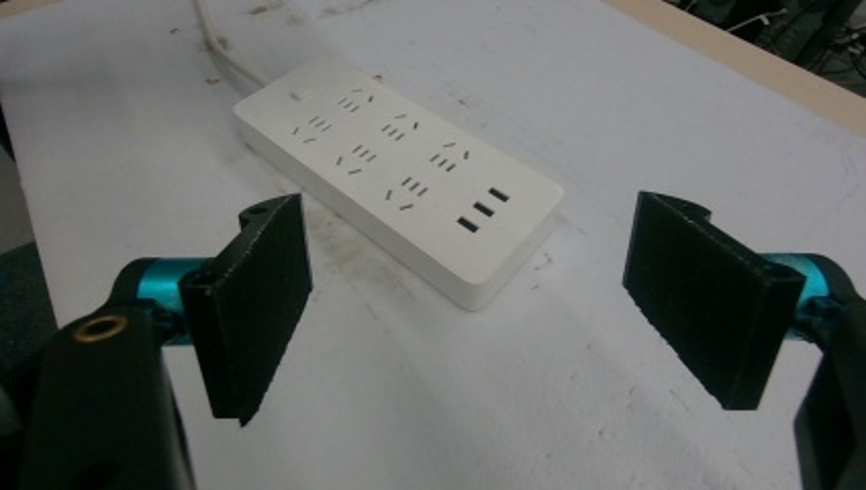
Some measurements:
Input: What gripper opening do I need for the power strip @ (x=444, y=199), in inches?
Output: 3.6 in.
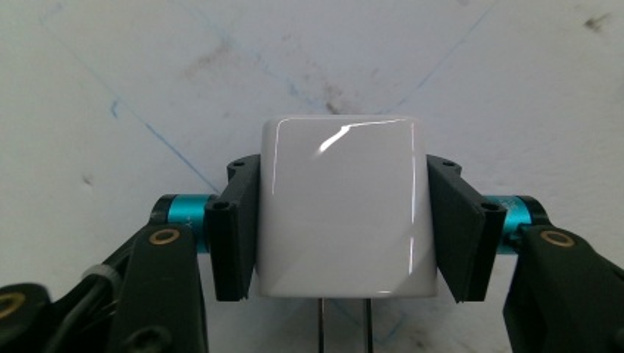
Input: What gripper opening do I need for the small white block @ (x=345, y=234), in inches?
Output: 1.8 in.
